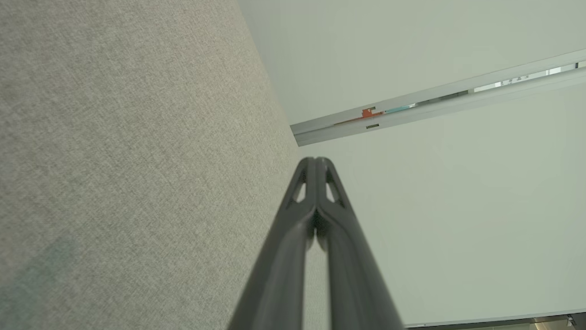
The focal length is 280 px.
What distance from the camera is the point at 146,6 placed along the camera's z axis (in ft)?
0.685

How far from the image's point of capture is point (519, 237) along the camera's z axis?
33.92 inches

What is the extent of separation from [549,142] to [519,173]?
0.111 meters

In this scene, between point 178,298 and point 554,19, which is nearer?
point 178,298

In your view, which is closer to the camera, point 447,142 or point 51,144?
point 51,144

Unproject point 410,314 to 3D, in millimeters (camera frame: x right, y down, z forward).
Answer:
(489, 624, 1163)

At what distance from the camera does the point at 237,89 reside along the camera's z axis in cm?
31.0

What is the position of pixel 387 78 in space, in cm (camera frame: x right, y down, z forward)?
(23.8, -21.9, 68.5)

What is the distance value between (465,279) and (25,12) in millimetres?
1258

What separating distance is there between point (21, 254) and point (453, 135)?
83.1 centimetres

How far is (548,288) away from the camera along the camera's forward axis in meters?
0.950

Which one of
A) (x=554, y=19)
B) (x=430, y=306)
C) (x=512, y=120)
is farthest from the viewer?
(x=430, y=306)

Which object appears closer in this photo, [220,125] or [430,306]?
[220,125]

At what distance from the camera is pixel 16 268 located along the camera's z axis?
12.0 cm

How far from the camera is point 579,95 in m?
0.612

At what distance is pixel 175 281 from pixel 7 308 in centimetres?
8.6

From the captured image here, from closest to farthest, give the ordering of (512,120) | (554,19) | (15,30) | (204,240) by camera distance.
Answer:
1. (15,30)
2. (204,240)
3. (554,19)
4. (512,120)

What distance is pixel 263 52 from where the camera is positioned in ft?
2.317

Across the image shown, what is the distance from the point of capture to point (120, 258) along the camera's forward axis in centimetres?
15.9

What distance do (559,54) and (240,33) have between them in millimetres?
720

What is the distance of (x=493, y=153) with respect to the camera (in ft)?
2.412

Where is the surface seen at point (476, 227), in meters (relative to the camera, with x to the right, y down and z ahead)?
(0.589, 0.203, 0.875)

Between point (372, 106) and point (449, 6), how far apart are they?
11.02 inches
